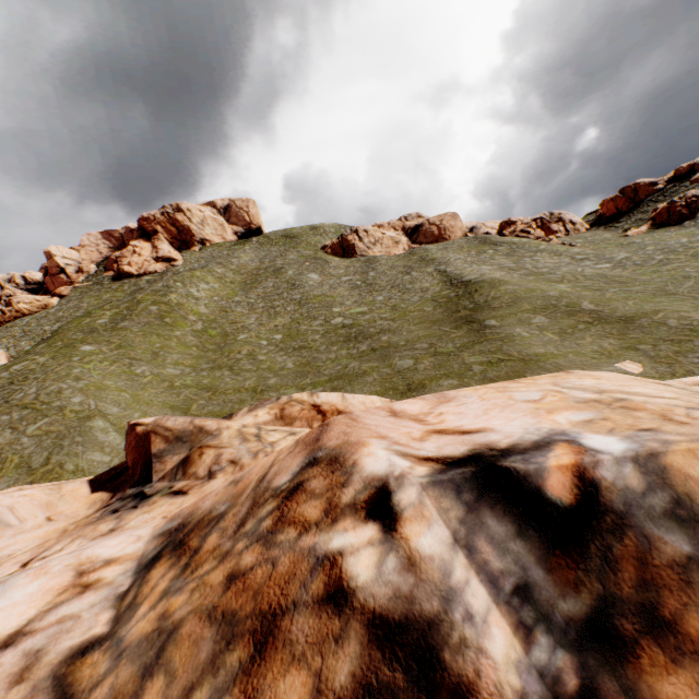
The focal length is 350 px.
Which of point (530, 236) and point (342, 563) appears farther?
point (530, 236)

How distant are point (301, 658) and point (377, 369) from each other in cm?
1945

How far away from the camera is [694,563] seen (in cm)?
238

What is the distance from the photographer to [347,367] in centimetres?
2311

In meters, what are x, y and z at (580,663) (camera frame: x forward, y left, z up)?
(2.20, -1.45, -1.97)

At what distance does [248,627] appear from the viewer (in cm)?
234

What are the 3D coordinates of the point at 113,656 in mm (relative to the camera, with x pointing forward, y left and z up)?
(2803, 1896, -2466)

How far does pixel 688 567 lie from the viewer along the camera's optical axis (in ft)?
7.79

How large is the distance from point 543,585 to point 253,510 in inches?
98.8

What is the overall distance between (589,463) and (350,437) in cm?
213

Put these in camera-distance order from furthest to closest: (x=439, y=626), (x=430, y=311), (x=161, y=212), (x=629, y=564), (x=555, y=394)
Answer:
(x=161, y=212), (x=430, y=311), (x=555, y=394), (x=629, y=564), (x=439, y=626)

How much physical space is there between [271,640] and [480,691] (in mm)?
1272

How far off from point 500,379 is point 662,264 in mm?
23468

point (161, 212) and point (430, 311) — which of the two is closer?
point (430, 311)

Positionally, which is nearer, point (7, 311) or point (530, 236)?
point (530, 236)

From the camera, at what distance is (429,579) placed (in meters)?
2.32

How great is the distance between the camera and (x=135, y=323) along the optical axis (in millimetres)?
32750

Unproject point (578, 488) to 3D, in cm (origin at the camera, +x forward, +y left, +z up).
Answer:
(265, -174, -106)

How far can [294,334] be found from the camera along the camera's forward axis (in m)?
31.8

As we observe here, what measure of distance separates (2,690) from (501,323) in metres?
23.4

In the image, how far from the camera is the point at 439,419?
436 cm

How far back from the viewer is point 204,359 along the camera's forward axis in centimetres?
2812

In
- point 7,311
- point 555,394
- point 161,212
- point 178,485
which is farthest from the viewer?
point 161,212
